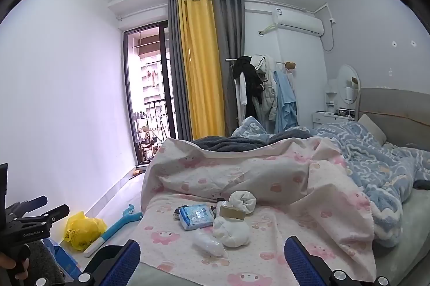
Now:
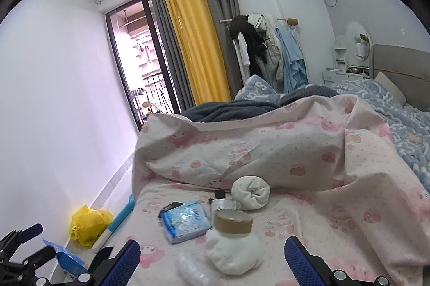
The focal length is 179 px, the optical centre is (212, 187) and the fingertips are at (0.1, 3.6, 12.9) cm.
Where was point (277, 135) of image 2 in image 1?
[263, 163]
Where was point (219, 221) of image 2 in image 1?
[225, 210]
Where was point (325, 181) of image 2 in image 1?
[295, 196]
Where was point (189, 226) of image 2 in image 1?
[199, 218]
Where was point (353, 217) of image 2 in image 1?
[314, 218]
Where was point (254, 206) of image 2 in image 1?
[245, 211]
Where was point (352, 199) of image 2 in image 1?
[312, 205]
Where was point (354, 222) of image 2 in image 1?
[316, 222]
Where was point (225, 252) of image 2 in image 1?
[228, 230]
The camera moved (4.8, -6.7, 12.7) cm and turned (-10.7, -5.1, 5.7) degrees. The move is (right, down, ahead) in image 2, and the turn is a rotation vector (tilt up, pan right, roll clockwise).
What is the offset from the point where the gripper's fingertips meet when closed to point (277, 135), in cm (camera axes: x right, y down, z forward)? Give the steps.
In image 1: (263, 163)
Lens distortion: too large to triangulate
Estimated depth ≈ 29.5 cm
Right of the camera ≈ 11.6 cm
Down from the camera ≈ -9.4 cm
Offset = (right, down, depth) − fingertips = (11.6, -9.4, 29.5) − (0.1, 3.6, 12.9) = (11.5, -13.0, 16.6) cm
Between the fingers? no
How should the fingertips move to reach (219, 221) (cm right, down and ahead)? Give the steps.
In image 1: (225, 210)
Lens distortion: small
Corrected for the turn = (225, 210) rotated by (10.7, 5.1, -5.7) degrees = (242, 174)
Disparity in y = 174 − 221 = -47 px
Pixels from centre = 174 − 187 = -13 px
Depth = (focal length × move down − pixels from centre × move ahead) ÷ disparity = (179 × (-6.7) − (-13) × 12.7) ÷ (-47) = (-1199.3 − (-165.1)) ÷ (-47) = -1034.2 ÷ (-47) = 22.0 cm
Right of the camera = (x − centre x) × depth ÷ focal length = (219 − 212) × 22.0 ÷ 179 = 0.9 cm
Down from the camera = (y − centre y) × depth ÷ focal length = (221 − 187) × 22.0 ÷ 179 = 4.2 cm
Offset = (right, down, depth) − fingertips = (0.9, 4.2, 22.0) − (0.1, 3.6, 12.9) = (0.8, 0.6, 9.1) cm
Between the fingers? no
